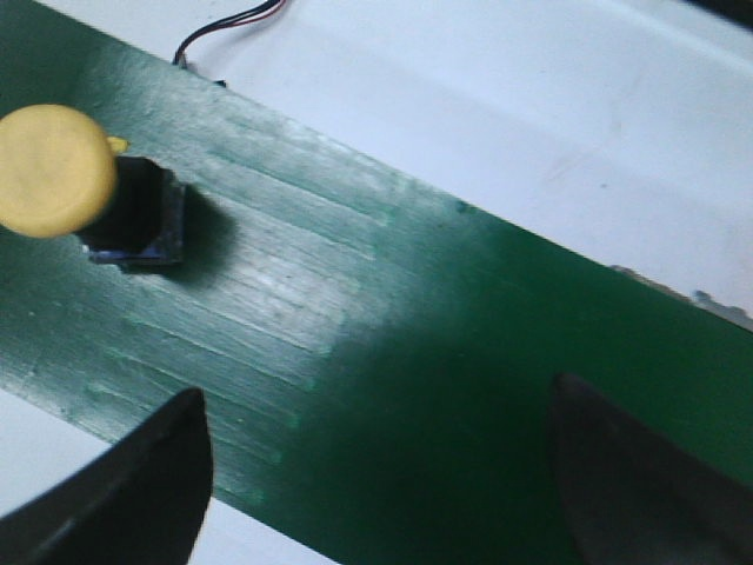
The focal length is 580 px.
Relative to the yellow button at (x=59, y=177), which way, left or right in the camera view, is the gripper's sideways misalignment?
A) right B) left
=> A
From the camera's view, to sweep the yellow button at (x=59, y=177) away from the gripper, do you sweep to the left?
A) no B) yes
=> B
